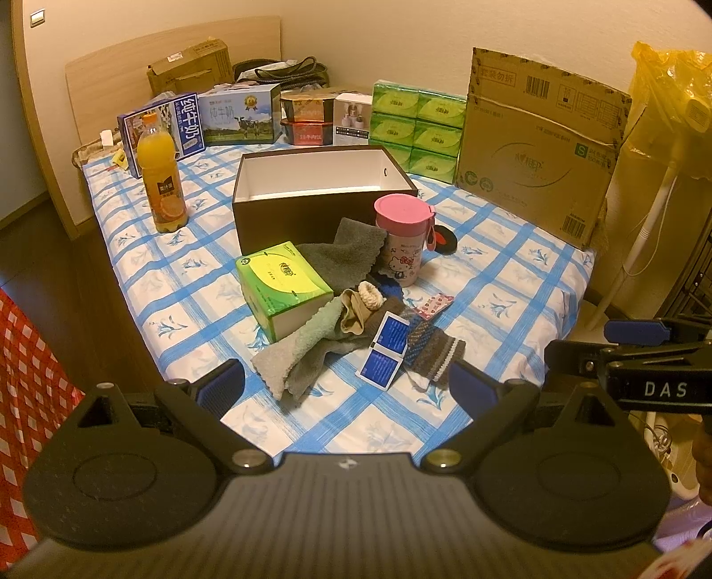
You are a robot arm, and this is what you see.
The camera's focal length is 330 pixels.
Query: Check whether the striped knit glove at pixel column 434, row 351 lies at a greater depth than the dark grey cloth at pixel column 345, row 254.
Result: Nope
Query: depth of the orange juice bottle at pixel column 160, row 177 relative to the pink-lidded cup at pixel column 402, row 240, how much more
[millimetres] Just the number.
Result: 95
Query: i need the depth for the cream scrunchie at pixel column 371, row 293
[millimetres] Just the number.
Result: 501
